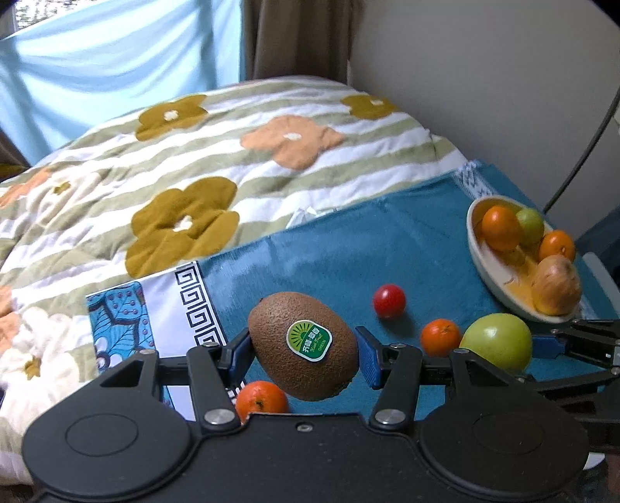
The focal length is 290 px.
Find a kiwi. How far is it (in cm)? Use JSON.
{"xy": [302, 346], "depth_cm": 12.7}
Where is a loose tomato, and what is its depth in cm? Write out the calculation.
Location: (388, 301)
Edge pixels: (386, 284), (391, 320)
Span in pixels = sqrt((391 - 386)^2 + (320 - 284)^2) = 36 px
True span: about 3.3 cm
Depth = focal length * true span / span in pixels = 290 * 3.3 / 36 = 26.6 cm
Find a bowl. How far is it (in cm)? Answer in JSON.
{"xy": [474, 231], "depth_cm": 31.4}
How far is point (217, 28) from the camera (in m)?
0.974
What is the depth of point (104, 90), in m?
0.886
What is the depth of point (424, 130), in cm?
80.2
